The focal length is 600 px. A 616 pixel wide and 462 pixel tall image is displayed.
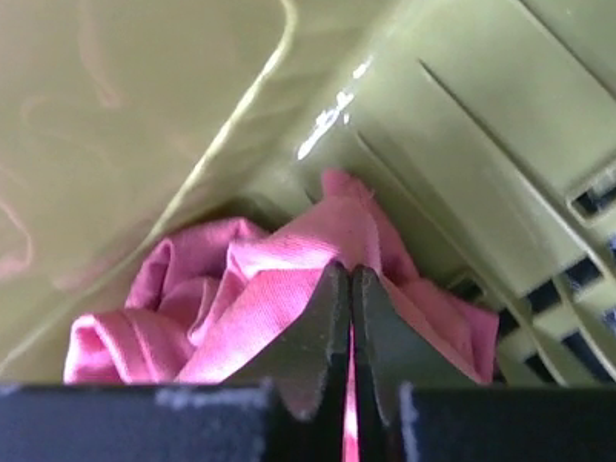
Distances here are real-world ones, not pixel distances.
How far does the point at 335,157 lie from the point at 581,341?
96 millimetres

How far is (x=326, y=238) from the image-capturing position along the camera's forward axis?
0.149 metres

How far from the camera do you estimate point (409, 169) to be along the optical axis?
18.6cm

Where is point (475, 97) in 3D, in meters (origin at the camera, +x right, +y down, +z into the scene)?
(0.047, -0.037, 0.164)

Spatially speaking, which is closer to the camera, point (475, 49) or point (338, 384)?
point (338, 384)

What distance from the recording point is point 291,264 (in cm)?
15.1

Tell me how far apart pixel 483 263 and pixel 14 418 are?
0.165 m

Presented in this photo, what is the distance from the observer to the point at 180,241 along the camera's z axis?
19.6 cm

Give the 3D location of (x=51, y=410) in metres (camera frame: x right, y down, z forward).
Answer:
(-0.014, 0.010, 0.035)

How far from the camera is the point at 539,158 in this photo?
0.161 meters

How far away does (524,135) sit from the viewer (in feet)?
0.527

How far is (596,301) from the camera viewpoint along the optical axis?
16.9cm

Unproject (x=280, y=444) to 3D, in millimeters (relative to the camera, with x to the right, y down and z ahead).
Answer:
(-2, 14, 39)

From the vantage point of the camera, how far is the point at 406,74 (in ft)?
0.570

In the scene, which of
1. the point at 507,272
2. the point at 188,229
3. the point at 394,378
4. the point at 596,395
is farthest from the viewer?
the point at 188,229

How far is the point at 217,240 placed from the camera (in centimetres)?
19.6

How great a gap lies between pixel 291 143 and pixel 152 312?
2.69 inches

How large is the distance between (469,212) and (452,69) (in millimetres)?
43

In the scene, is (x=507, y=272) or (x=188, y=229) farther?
(x=188, y=229)

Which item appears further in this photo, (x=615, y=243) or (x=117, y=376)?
(x=117, y=376)

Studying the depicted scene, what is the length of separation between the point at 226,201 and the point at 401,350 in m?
0.128

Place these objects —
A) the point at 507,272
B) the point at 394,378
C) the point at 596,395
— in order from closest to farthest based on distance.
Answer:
1. the point at 596,395
2. the point at 394,378
3. the point at 507,272

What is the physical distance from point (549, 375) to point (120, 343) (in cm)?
12.8
